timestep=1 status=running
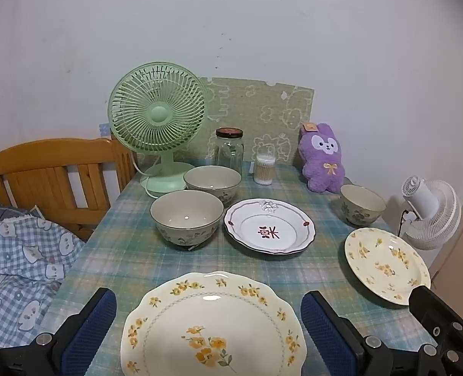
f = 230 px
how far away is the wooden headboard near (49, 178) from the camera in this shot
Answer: 71.5 centimeters.
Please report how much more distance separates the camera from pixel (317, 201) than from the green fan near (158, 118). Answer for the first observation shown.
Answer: 14.2 centimeters.
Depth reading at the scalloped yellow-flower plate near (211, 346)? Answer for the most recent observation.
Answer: 23.4 centimeters.
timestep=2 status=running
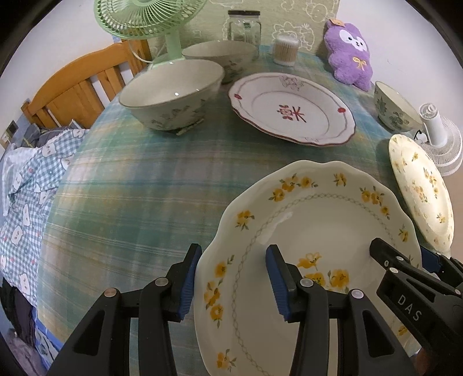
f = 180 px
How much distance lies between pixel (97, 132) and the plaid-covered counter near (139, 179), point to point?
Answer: 17.0 centimeters.
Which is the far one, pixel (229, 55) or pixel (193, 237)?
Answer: Pixel (229, 55).
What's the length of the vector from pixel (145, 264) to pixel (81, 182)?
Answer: 16.5 centimeters.
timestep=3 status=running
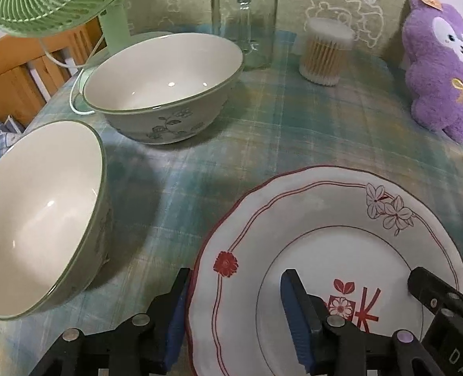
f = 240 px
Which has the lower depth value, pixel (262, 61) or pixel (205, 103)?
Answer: Pixel (205, 103).
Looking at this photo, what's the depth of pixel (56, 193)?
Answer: 13.7 centimeters.
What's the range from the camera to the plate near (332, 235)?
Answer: 14.2 centimeters.
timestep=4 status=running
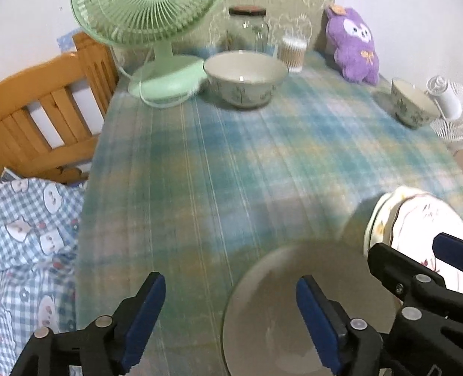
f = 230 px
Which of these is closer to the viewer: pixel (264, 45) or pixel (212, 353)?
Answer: Pixel (212, 353).
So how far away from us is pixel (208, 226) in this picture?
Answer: 23.4 centimeters.
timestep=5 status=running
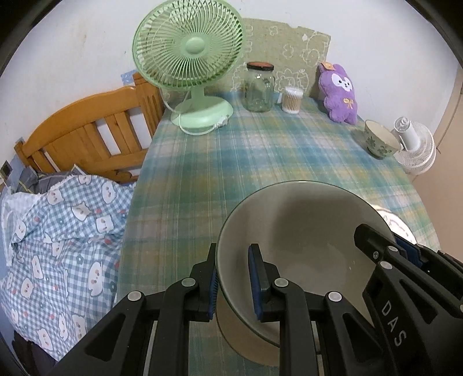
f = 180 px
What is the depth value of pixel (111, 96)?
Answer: 40.8 centimeters.
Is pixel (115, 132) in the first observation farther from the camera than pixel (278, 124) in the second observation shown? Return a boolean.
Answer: True
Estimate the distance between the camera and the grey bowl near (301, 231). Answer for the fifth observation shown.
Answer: 15.2 centimeters.
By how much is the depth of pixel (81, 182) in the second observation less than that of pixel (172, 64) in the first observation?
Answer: 24.0 centimeters.
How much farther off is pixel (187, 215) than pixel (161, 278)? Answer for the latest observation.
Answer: 5.6 centimeters.
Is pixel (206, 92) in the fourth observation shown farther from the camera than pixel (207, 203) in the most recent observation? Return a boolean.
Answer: True
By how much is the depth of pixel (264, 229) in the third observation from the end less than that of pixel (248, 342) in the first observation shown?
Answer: 11.3 centimeters.
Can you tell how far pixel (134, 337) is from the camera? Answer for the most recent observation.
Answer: 4.3 centimeters.
